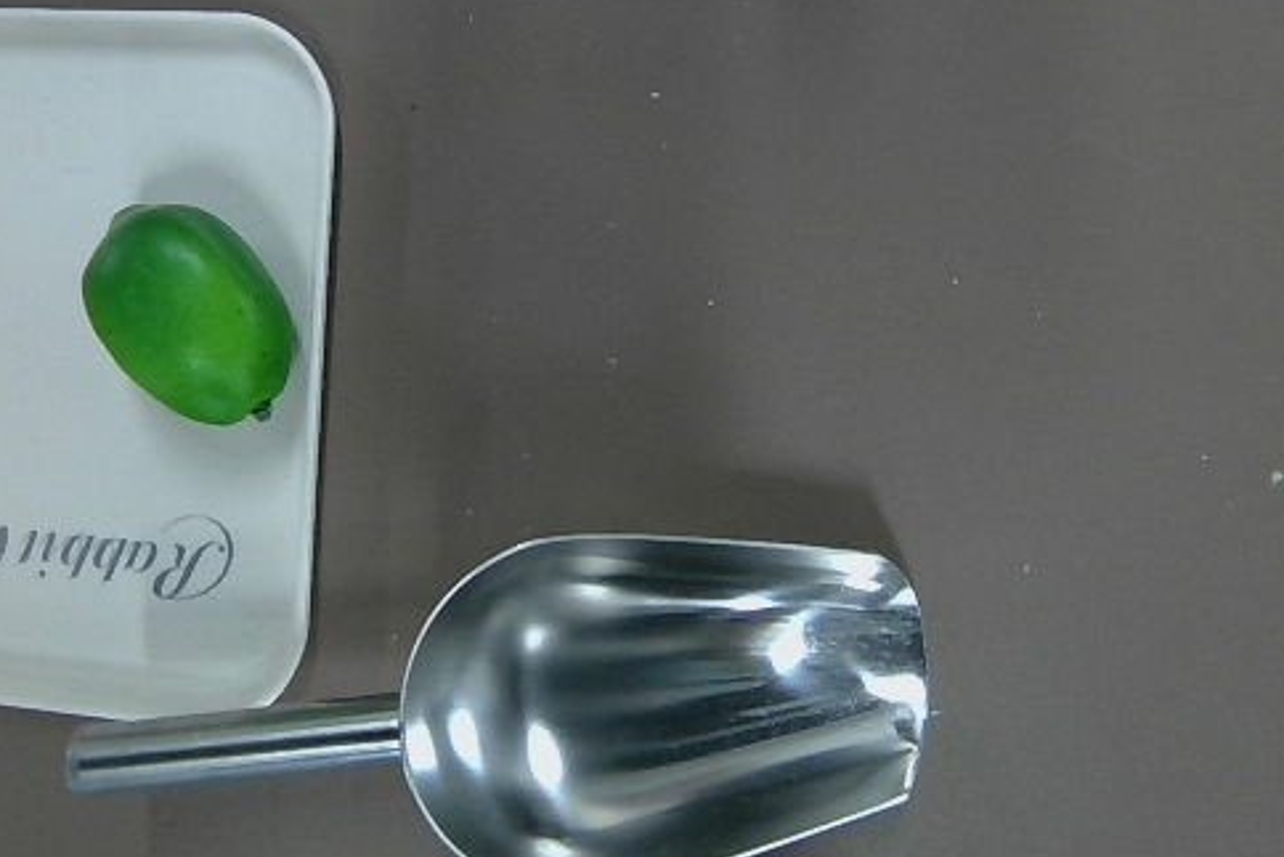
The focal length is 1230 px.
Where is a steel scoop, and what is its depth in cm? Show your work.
Location: (624, 715)
Edge pixels: (216, 716), (924, 716)
Span in the image = 924 − 216 = 708 px
Real span ≈ 19.9 cm
Depth = focal length × real span / span in the image = 1230 × 19.9 / 708 = 34.6 cm
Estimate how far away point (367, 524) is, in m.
0.381
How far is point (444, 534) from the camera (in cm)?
37.7
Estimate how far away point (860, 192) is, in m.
0.356
